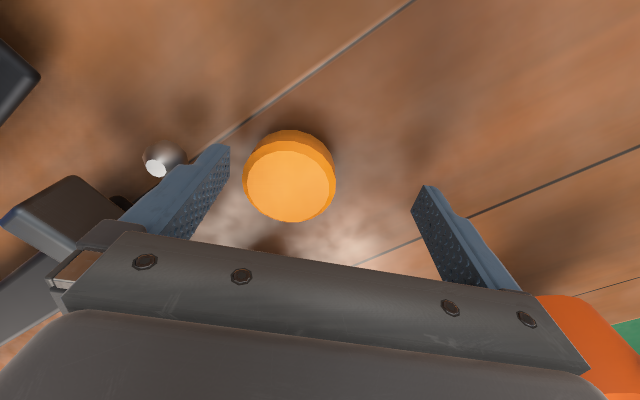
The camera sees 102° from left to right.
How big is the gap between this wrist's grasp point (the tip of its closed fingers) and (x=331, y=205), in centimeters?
3.5

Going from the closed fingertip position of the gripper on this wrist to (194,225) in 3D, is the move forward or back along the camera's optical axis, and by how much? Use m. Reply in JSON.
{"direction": "back", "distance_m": 0.043}

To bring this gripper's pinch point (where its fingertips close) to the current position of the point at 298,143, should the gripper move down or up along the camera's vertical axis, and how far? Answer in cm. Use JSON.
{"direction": "up", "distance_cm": 1.9}

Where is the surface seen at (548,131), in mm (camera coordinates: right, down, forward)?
(134, -40, 152)

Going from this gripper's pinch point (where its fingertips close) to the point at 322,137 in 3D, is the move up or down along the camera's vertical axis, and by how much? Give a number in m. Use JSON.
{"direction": "up", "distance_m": 0.026}

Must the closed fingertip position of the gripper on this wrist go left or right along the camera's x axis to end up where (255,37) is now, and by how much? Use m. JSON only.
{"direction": "left", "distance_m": 0.036}

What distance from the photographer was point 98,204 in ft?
0.456

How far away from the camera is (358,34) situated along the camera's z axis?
0.418 feet

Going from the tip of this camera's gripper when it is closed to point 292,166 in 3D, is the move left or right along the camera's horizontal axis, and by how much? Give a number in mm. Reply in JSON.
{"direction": "left", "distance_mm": 19}

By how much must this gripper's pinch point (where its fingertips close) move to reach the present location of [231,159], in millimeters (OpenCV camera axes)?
(-60, -14, 13)

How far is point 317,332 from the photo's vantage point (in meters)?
0.051

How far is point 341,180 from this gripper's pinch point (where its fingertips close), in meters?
0.023

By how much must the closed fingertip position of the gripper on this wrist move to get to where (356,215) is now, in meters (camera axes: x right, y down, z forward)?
(0.023, 0.023, 0.036)

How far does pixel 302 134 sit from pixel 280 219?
54 millimetres

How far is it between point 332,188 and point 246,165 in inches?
2.01

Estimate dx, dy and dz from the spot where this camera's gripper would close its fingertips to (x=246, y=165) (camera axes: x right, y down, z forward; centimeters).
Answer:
(-4.5, -0.8, -0.6)

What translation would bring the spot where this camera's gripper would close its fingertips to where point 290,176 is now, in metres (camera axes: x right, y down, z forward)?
(-0.021, -0.002, -0.006)

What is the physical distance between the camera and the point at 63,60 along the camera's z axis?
13.6 cm

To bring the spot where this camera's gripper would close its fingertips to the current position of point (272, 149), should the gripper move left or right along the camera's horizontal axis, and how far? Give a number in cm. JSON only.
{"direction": "left", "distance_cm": 2.9}

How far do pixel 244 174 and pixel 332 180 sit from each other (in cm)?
5.1
